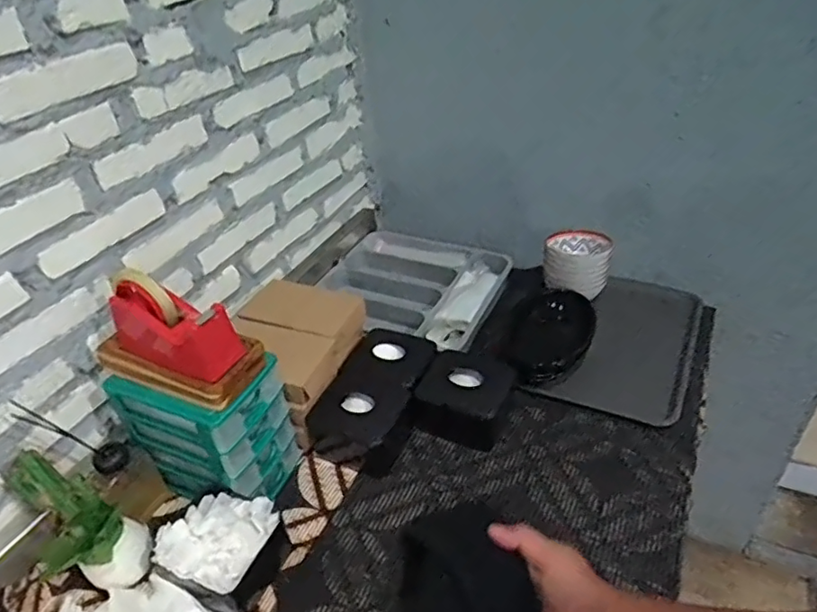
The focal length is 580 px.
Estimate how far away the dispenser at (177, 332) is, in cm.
69.7
